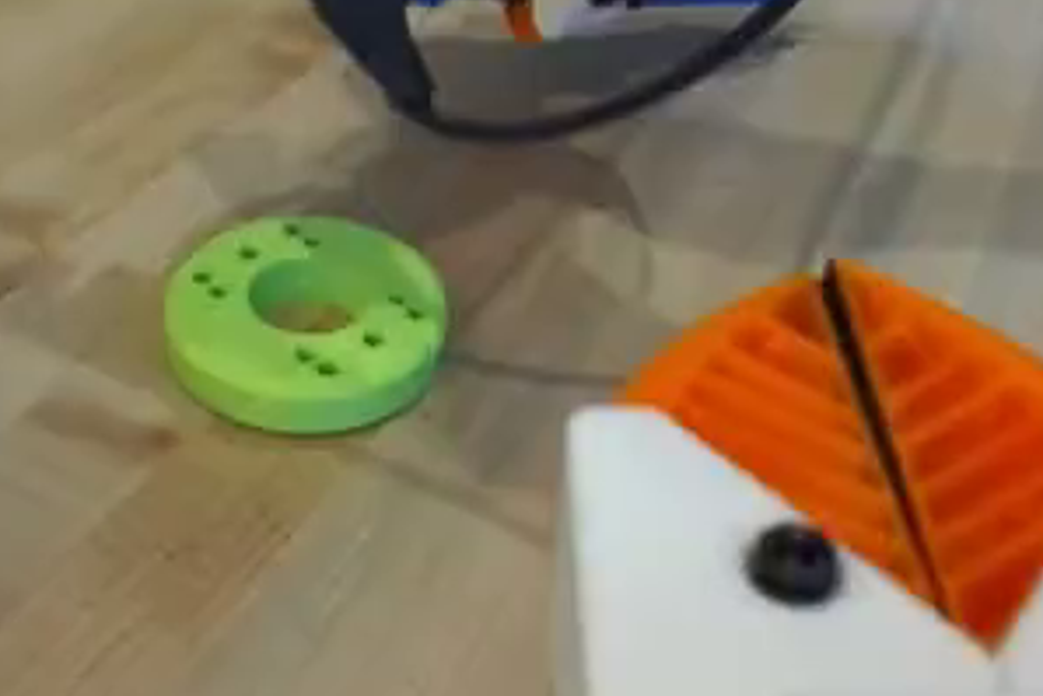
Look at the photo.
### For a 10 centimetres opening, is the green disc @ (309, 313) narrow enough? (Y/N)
Y

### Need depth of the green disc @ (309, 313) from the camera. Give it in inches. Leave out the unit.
16.5

